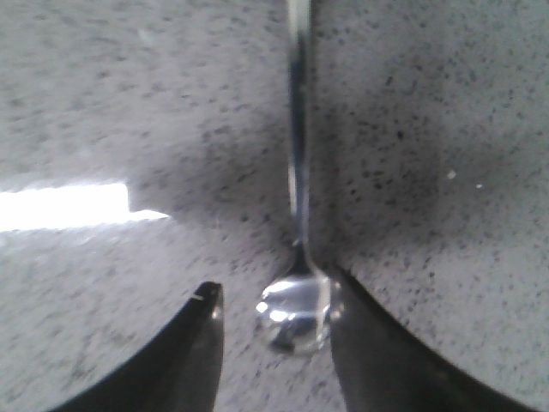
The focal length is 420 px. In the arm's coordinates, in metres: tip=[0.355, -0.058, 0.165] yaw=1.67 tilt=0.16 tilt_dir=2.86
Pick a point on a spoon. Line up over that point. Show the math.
Spoon: pixel (292, 308)
Going straight down, the gripper lands at: (273, 247)
Gap right in the image ≈ 0.007 m
Gap up in the image ≈ -0.027 m
Image right, in the arm's axes = (cos(yaw), sin(yaw)) = (cos(1.67), sin(1.67)) = (-0.099, 0.995)
Image up, in the arm's axes = (-sin(yaw), cos(yaw)) = (-0.995, -0.099)
Move = gap right * image right + gap up * image up = 0.007 * (-0.099, 0.995) + (-0.027) * (-0.995, -0.099) = (0.026, 0.010) m
Goal = tip + move = (0.355, -0.058) + (0.026, 0.010) = (0.381, -0.048) m
Distance to move = sqrt(0.026^2 + 0.010^2) = 0.028 m
Lined up to begin with (within 0.02 m)? 0.028 >= 0.02, so no
